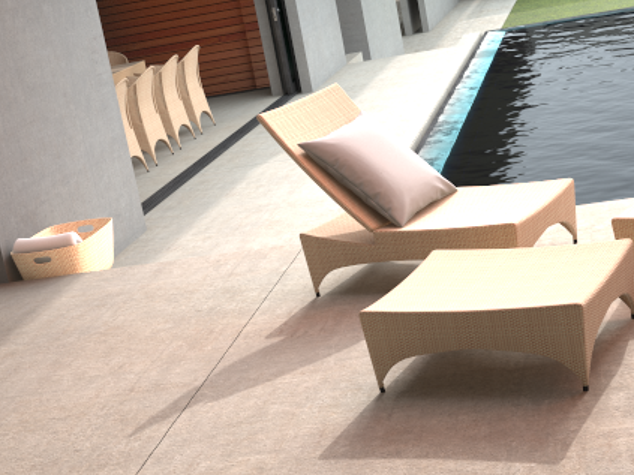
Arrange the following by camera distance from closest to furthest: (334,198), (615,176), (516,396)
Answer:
(516,396), (334,198), (615,176)

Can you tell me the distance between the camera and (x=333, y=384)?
4682 millimetres

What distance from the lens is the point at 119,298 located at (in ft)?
21.0

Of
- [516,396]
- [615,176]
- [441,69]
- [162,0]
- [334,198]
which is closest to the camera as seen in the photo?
[516,396]

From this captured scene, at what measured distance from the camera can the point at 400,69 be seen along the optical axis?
1556 centimetres

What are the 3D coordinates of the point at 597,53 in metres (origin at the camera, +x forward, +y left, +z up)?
(13.86, -2.95, 1.94)

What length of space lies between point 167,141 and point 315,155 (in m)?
6.74

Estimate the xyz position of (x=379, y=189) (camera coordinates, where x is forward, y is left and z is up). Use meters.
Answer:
(5.59, -0.27, 0.20)

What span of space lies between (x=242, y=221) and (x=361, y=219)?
11.7 ft

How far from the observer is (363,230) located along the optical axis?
5816 millimetres

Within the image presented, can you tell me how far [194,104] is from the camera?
13.2 meters

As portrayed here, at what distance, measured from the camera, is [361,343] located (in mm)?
5059

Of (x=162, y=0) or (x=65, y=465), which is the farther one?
(x=162, y=0)

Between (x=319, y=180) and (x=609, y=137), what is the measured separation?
445 centimetres

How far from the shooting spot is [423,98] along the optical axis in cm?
1302

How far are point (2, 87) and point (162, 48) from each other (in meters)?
12.7

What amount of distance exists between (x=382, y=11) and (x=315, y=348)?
1606 centimetres

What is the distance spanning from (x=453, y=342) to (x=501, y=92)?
27.7 ft

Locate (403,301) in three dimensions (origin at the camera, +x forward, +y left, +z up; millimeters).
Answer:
(4512, -297, -219)

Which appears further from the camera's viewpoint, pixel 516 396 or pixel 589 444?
pixel 516 396

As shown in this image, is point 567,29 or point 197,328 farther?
point 567,29

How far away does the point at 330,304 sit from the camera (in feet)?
18.5

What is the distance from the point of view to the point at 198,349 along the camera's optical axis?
5378mm
